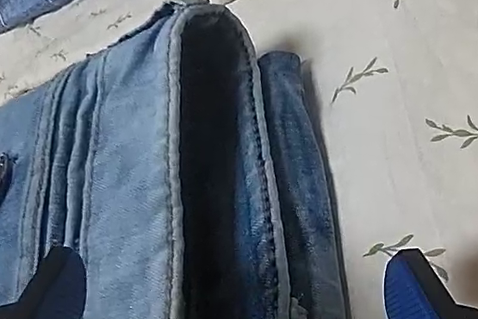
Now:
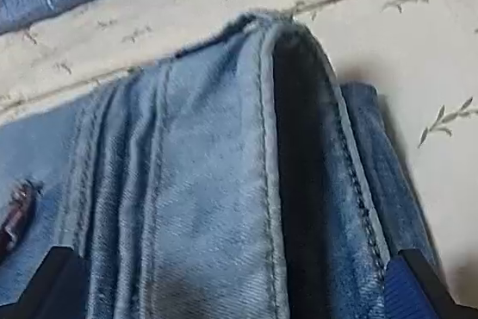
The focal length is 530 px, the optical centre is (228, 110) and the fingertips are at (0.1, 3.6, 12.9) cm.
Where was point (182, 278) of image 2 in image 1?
[108, 221]
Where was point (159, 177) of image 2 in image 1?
[97, 141]
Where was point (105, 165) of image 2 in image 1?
[59, 134]
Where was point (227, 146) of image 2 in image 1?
[146, 112]
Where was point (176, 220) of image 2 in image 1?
[106, 175]
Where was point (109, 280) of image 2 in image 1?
[60, 227]
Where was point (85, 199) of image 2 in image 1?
[45, 164]
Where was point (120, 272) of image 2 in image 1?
[67, 219]
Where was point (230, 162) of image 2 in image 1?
[147, 125]
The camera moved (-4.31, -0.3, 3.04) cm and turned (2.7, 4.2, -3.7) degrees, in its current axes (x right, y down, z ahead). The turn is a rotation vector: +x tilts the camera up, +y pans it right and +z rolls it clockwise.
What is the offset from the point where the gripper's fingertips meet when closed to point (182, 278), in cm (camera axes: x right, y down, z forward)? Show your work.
In image 1: (108, 221)
Lens distortion: small
With the camera's turn undone = (108, 221) rotated by (-2.7, -4.2, 3.7) degrees = (57, 240)
Parallax in x = 57 − 182 = -125 px
Pixels from centre = 57 − 228 = -171 px
Depth = (focal length × move right − pixels from centre × move ahead) ÷ parallax = (530 × (-4.31) − (-171) × 3.04) ÷ (-125) = (-2284.3 − (-519.84)) ÷ (-125) = -1764.46 ÷ (-125) = 14.1 cm
Right of the camera = (x − centre x) × depth ÷ focal length = (182 − 228) × 14.1 ÷ 530 = -1.2 cm
Down from the camera = (y − centre y) × depth ÷ focal length = (278 − 110) × 14.1 ÷ 530 = 4.5 cm
Offset = (right, down, depth) − fingertips = (-1.2, 4.5, 14.1) − (0.1, 3.6, 12.9) = (-1.3, 0.9, 1.2) cm
Would the fingertips close on that exact spot? maybe
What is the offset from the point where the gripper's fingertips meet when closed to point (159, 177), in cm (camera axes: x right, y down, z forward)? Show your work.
In image 1: (97, 141)
Lens distortion: small
With the camera's turn undone = (97, 141) rotated by (-2.7, -4.2, 3.7) degrees = (52, 157)
Parallax in x = 52 − 159 = -107 px
Pixels from centre = 52 − 228 = -176 px
Depth = (focal length × move right − pixels from centre × move ahead) ÷ parallax = (530 × (-4.31) − (-176) × 3.04) ÷ (-107) = (-2284.3 − (-535.04)) ÷ (-107) = -1749.26 ÷ (-107) = 16.3 cm
Right of the camera = (x − centre x) × depth ÷ focal length = (159 − 228) × 16.3 ÷ 530 = -2.1 cm
Down from the camera = (y − centre y) × depth ÷ focal length = (177 − 110) × 16.3 ÷ 530 = 2.1 cm
Offset = (right, down, depth) − fingertips = (-2.1, 2.1, 16.3) − (0.1, 3.6, 12.9) = (-2.2, -1.5, 3.4) cm
Would the fingertips close on that exact spot? no
